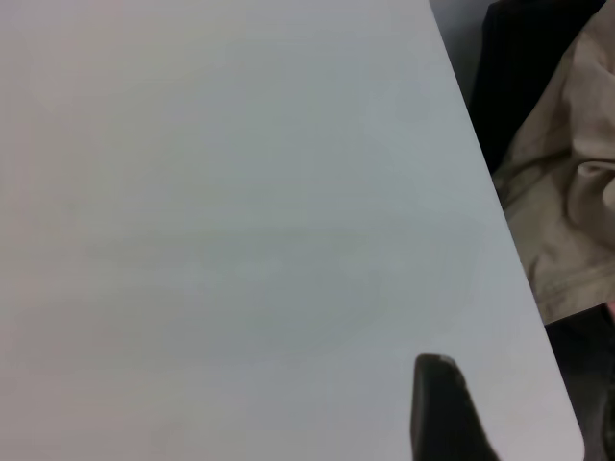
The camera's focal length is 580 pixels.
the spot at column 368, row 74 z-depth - 67.3cm
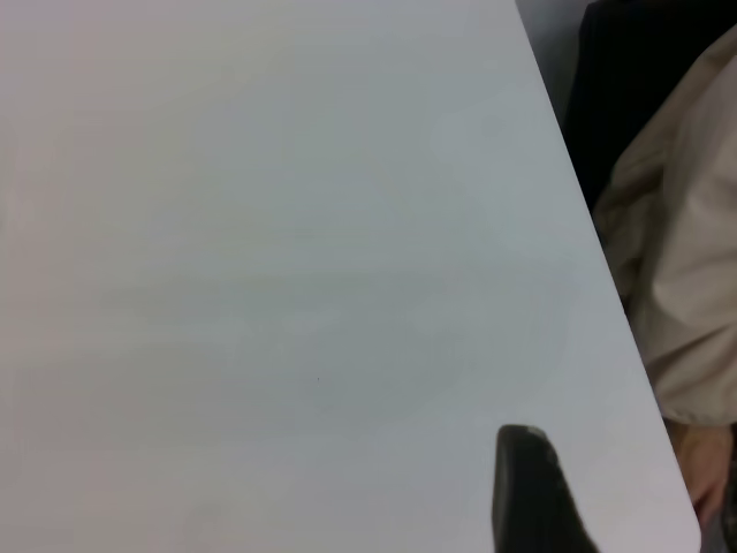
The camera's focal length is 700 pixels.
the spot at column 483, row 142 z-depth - 64.0cm
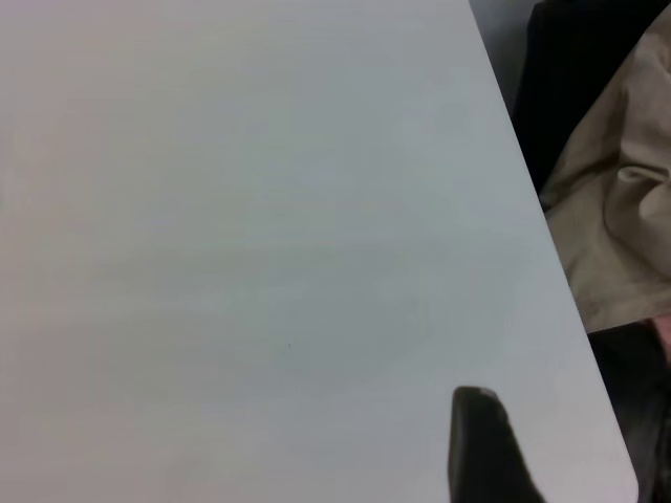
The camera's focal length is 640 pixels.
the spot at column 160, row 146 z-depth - 61.1cm
